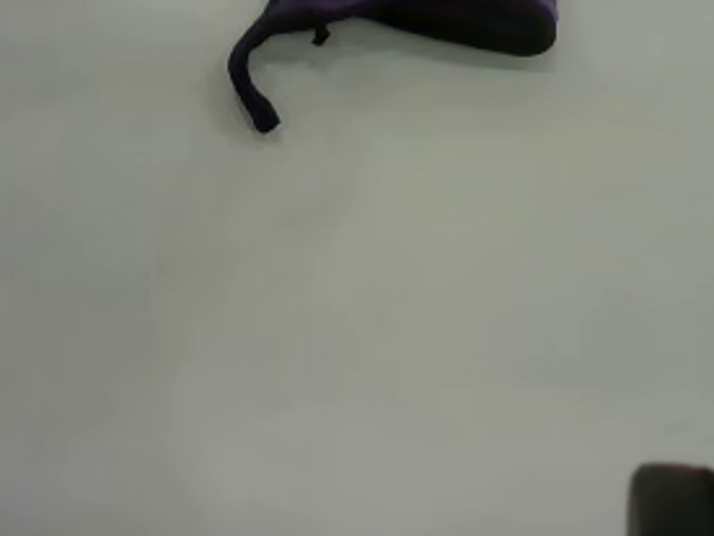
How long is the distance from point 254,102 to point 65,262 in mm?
83

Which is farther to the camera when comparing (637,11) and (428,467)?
(637,11)

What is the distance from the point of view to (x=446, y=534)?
481 millimetres

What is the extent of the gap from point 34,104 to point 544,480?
21.8cm

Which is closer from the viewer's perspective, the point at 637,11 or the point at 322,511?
the point at 322,511

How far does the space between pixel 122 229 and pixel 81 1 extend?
95 mm

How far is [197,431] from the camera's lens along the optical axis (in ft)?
1.63

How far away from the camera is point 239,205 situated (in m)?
0.53

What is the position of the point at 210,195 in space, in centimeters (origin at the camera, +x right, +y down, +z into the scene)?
(-4.9, -2.5, 53.4)

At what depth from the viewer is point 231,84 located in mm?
552

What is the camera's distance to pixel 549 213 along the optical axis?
1.734 feet

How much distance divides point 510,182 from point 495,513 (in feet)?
0.38

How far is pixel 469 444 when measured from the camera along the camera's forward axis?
1.618ft

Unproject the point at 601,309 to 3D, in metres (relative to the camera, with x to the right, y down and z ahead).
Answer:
(0.080, 0.014, 0.512)

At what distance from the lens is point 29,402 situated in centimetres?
50.2

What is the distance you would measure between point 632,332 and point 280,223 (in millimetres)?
122

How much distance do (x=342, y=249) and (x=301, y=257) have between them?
0.046 feet

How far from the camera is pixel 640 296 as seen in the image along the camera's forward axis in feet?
1.69

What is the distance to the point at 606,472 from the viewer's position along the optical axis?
19.24 inches

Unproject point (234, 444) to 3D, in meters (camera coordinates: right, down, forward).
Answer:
(-0.038, 0.054, 0.495)

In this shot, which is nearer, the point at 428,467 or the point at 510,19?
the point at 428,467
